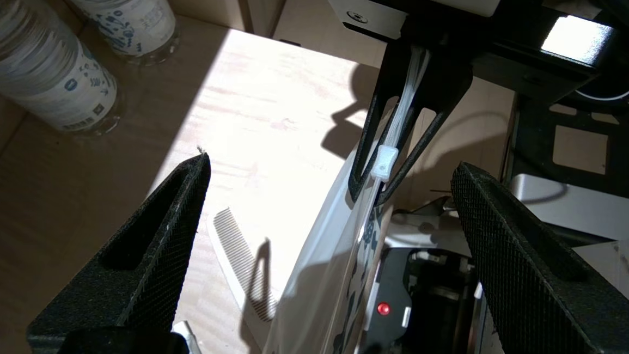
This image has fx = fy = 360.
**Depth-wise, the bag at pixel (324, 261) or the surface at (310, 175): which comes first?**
The bag at pixel (324, 261)

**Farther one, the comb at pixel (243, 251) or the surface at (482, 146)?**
The surface at (482, 146)

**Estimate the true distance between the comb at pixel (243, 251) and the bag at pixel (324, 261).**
Approximately 15.2 cm

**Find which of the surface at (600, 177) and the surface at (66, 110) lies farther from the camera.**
The surface at (600, 177)

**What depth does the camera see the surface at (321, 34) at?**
Approximately 131.2 cm

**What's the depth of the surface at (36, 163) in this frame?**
Approximately 31.3 cm

